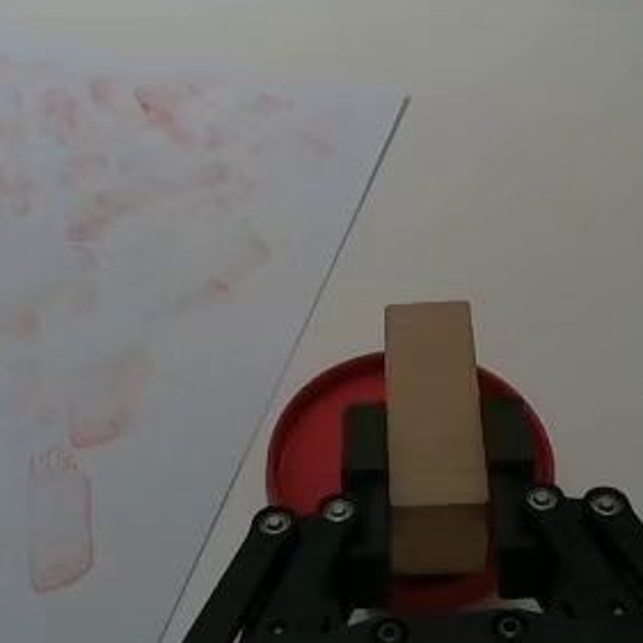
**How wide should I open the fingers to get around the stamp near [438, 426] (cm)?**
1.7 cm.

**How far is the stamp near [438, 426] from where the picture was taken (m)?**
0.160 m.

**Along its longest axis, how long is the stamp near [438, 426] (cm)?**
4.9 cm.

